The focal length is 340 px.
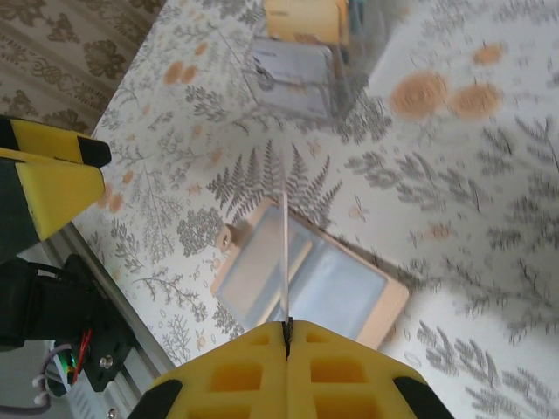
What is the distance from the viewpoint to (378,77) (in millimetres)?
291

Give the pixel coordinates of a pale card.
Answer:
(286, 263)

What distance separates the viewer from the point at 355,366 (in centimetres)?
6.9

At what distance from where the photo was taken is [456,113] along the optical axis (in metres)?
0.244

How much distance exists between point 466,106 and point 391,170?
6.8cm

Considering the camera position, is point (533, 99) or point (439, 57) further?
point (439, 57)

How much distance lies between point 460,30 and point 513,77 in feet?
0.201

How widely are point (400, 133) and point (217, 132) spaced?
0.209 metres

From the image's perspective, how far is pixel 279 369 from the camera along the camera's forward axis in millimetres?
65

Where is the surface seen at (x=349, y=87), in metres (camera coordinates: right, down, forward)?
(0.057, -0.103, 0.287)

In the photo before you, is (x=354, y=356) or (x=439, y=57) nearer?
(x=354, y=356)

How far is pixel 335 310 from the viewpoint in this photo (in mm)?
239

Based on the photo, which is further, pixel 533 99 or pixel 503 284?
pixel 533 99

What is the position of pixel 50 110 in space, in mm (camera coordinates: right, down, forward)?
(-394, -168, 573)

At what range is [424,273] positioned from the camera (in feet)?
0.735

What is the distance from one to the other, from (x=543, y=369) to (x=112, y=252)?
0.439 m

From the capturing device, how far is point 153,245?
15.41 inches

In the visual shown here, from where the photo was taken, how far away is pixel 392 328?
225 mm
